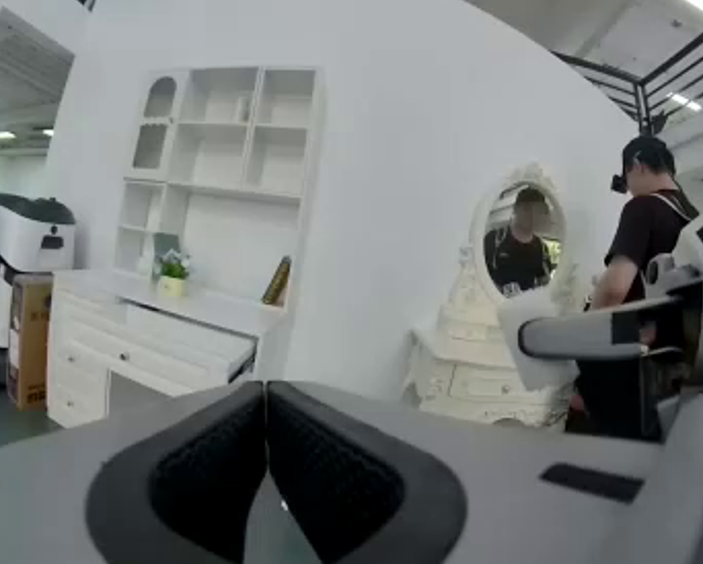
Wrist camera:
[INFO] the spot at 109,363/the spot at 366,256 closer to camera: The spot at 109,363
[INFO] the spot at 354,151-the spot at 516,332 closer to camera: The spot at 516,332
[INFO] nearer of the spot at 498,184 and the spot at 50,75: The spot at 498,184
